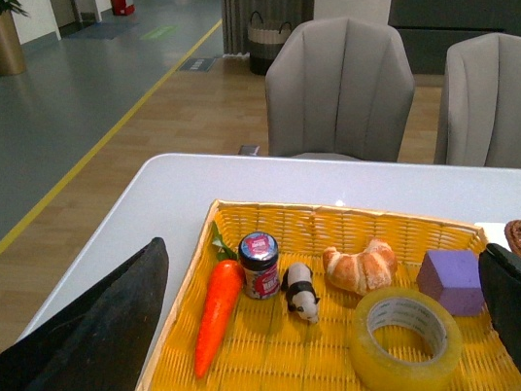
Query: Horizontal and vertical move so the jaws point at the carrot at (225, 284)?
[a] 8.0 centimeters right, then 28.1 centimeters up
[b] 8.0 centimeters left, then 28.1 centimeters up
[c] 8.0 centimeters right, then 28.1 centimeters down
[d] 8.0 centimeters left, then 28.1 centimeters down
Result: d
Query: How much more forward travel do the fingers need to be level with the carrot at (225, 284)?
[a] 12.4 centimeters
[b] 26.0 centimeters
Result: b
